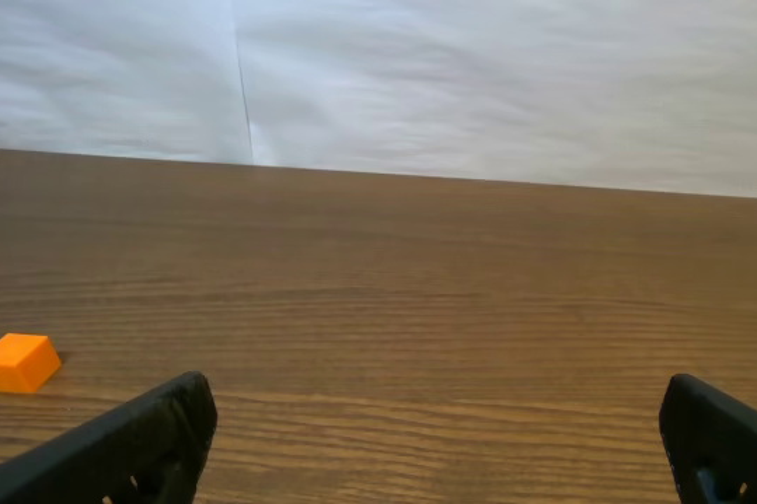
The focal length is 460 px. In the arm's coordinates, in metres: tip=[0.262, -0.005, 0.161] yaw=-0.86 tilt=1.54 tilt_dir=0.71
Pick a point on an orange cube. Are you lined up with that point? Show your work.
Orange cube: pixel (20, 360)
Going straight down, the gripper lands: below the picture
Gap right in the picture ≈ -0.255 m
Gap up in the picture ≈ 0.138 m
Picture right, in the arm's axes = (cos(yaw), sin(yaw)) = (cos(-0.86), sin(-0.86)) = (0.652, -0.758)
Picture up, in the arm's axes = (-sin(yaw), cos(yaw)) = (0.758, 0.652)
Move = gap right × picture right + gap up × picture up = -0.255 × (0.652, -0.758) + 0.138 × (0.758, 0.652) = (-0.062, 0.283) m
Goal = tip + move = (0.262, -0.005) + (-0.062, 0.283) = (0.200, 0.278) m
Distance to move = √((-0.062)² + 0.283²) = 0.290 m
Lined up (within 0.02 m)? 0.290 ≥ 0.02, so no
